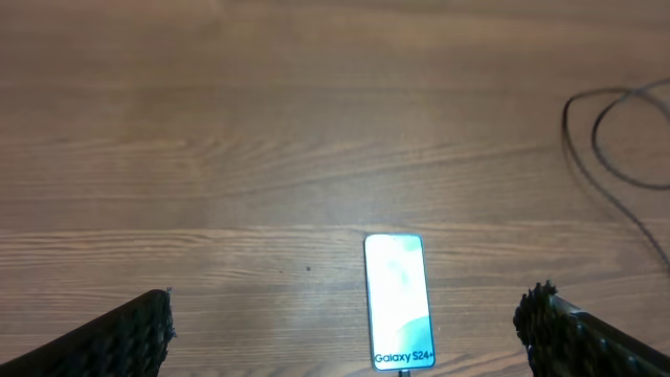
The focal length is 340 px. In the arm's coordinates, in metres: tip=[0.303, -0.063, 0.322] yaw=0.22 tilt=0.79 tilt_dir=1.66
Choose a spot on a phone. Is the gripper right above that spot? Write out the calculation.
Phone: at (401, 328)
Going straight down, the gripper lands at: (295, 304)
Offset right in the picture ~ 0.128 m
Offset up in the picture ~ -0.025 m
Picture right, in the arm's axes = (cos(yaw), sin(yaw)) = (cos(0.22), sin(0.22)) = (0.976, 0.218)
Picture up, in the arm's axes = (-sin(yaw), cos(yaw)) = (-0.218, 0.976)
Move = offset right * picture right + offset up * picture up = 0.128 * (0.976, 0.218) + (-0.025) * (-0.218, 0.976) = (0.130, 0.004) m
New position = tip + move = (0.303, -0.063) + (0.130, 0.004) = (0.433, -0.059) m
Length of the move = sqrt(0.130**2 + 0.004**2) = 0.130 m
Lined up (within 0.02 m)? 0.130 >= 0.02, so no
